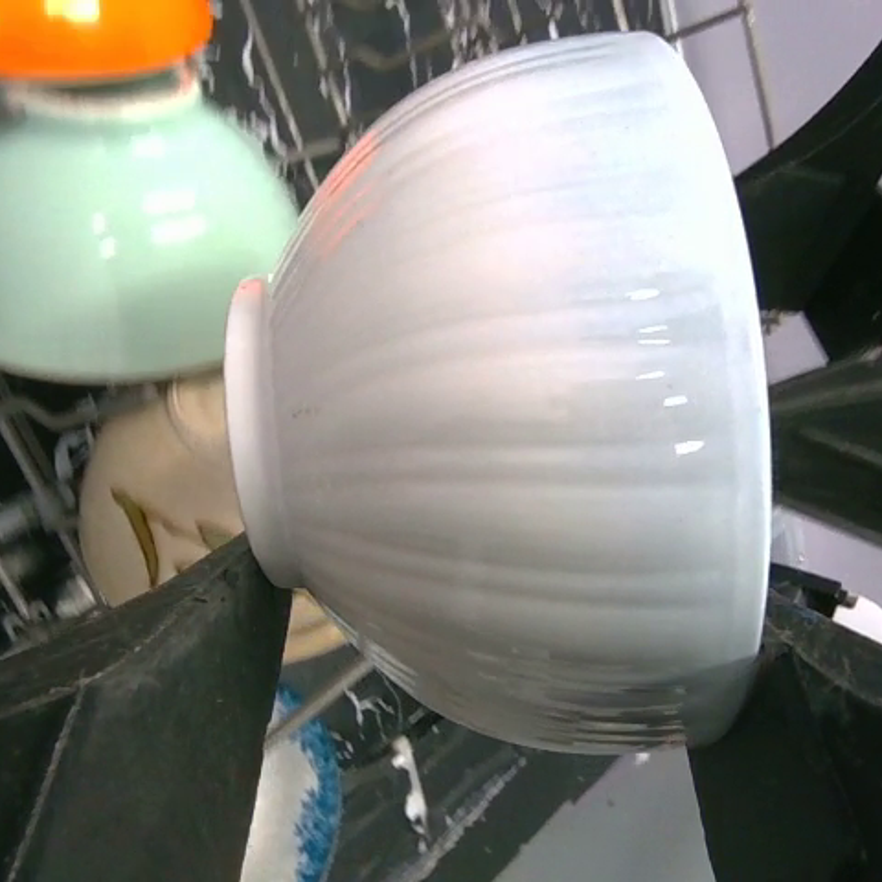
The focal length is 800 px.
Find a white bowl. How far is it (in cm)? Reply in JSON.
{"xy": [500, 408], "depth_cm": 8.7}
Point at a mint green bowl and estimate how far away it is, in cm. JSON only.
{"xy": [111, 206], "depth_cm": 21.0}
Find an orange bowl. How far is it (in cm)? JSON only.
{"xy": [52, 41], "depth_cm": 20.4}
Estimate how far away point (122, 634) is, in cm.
9.1
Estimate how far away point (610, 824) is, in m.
0.583
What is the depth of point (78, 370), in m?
0.215
